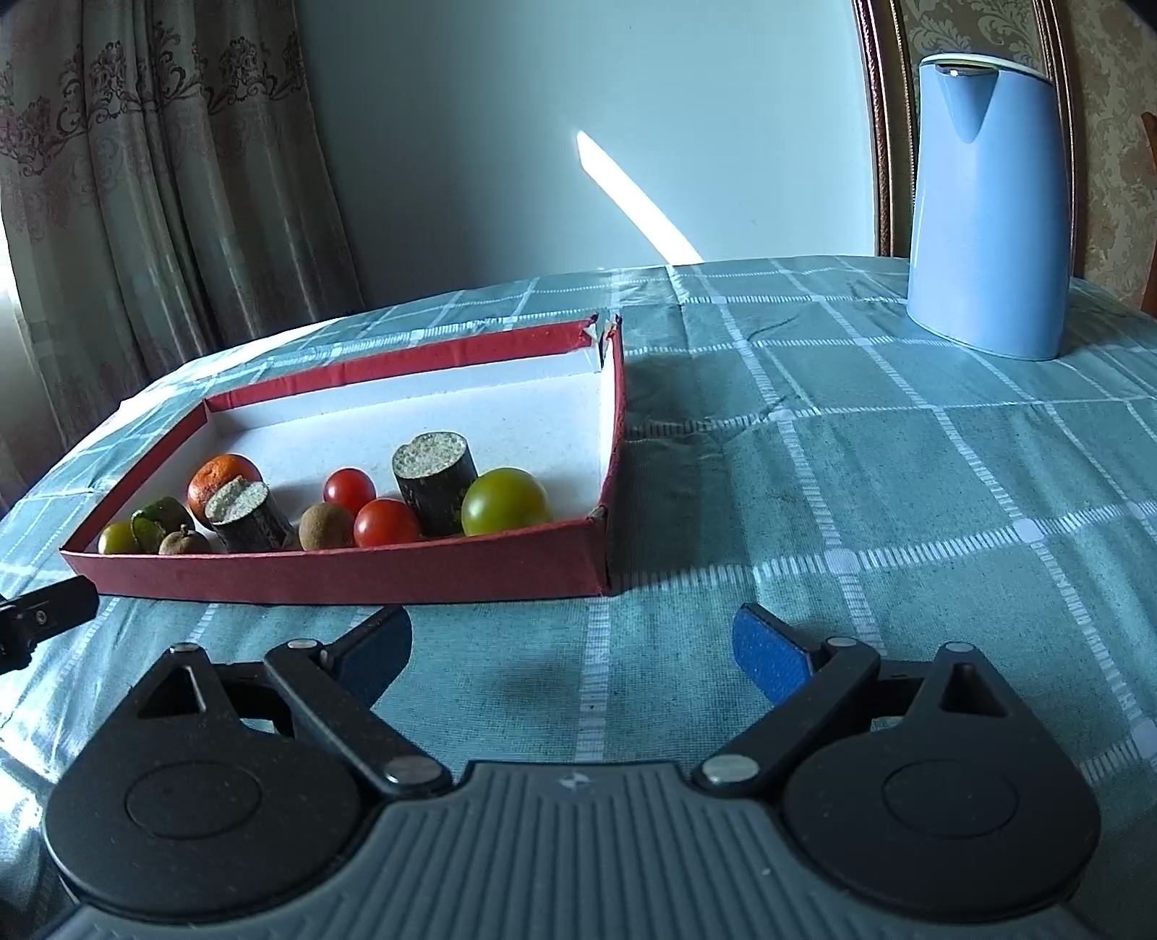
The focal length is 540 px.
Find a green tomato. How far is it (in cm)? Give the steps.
Pixel: (504, 500)
Edges: (462, 506), (545, 491)
Apparent size = √((545 − 462)² + (506 − 491)²) = 84 px
Physical size ≈ 3.2 cm
Depth = focal length × physical size / apparent size = 540 × 3.2 / 84 = 20.6 cm
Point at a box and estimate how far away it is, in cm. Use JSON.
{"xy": [536, 399], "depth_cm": 31.9}
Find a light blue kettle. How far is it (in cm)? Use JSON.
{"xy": [990, 223], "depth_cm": 26.7}
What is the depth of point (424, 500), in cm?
21.5
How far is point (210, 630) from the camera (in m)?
0.20
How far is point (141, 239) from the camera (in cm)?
67.7
